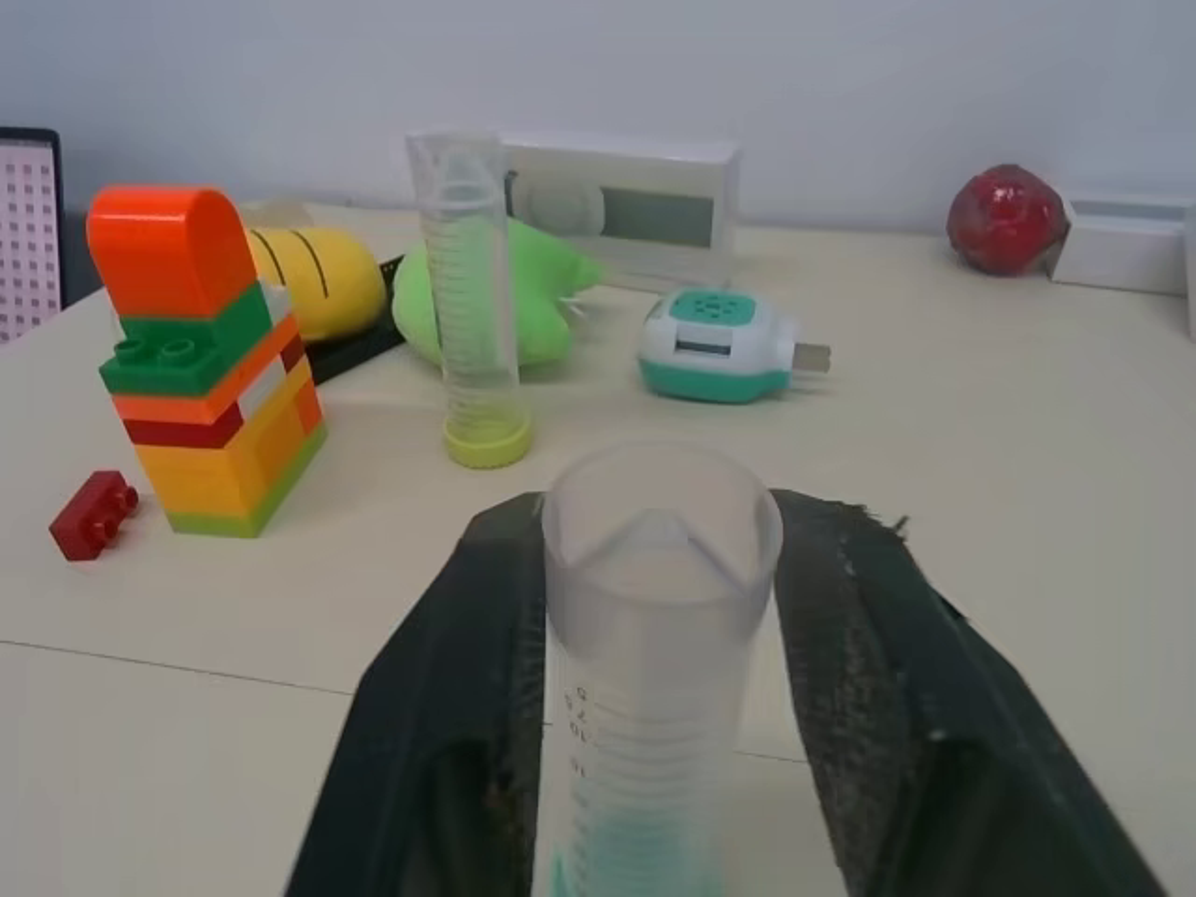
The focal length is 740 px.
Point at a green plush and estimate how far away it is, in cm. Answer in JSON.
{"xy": [533, 301], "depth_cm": 34.2}
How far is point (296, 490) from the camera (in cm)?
29.2
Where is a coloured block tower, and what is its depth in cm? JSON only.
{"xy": [197, 357], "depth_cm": 23.6}
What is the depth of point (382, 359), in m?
0.38
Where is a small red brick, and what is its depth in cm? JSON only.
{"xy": [92, 514], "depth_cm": 26.2}
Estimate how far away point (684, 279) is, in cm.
41.5
